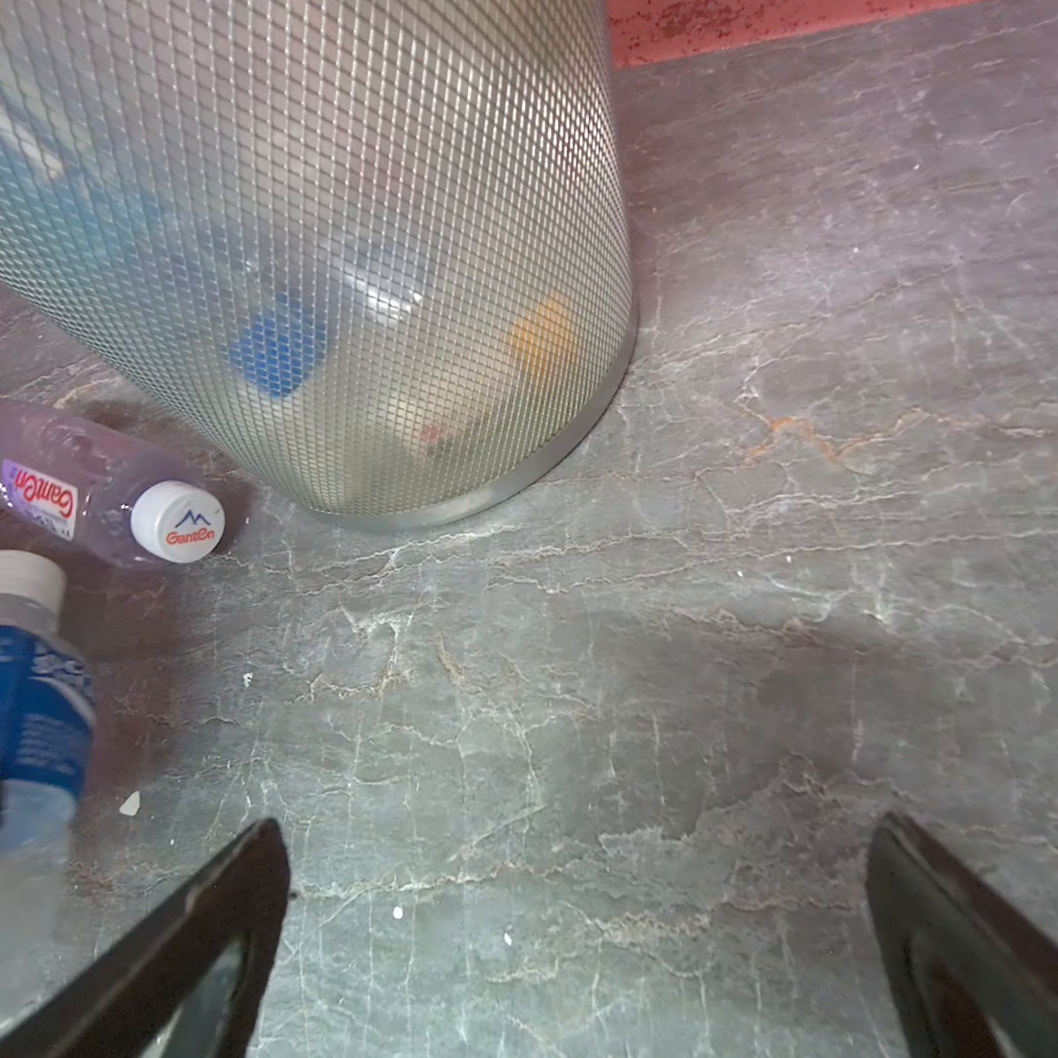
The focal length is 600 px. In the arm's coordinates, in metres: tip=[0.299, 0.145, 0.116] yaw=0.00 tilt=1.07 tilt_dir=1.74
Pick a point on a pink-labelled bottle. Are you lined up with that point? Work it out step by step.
Pink-labelled bottle: pixel (82, 479)
Where the gripper would land if it went straight down: (660, 887)
Gap right in the picture ≈ -0.230 m
Gap up in the picture ≈ 0.144 m
Picture right, in the arm's axes = (cos(yaw), sin(yaw)) = (cos(0.00), sin(0.00)) = (1.000, 0.000)
Picture up, in the arm's axes = (-sin(yaw), cos(yaw)) = (0.000, 1.000)
Move = gap right × picture right + gap up × picture up = -0.230 × (1.000, 0.000) + 0.144 × (0.000, 1.000) = (-0.230, 0.144) m
New position = tip + move = (0.299, 0.145) + (-0.230, 0.144) = (0.069, 0.289) m
Distance to move = √((-0.230)² + 0.144²) = 0.271 m
Lined up (within 0.02 m)? 0.271 ≥ 0.02, so no
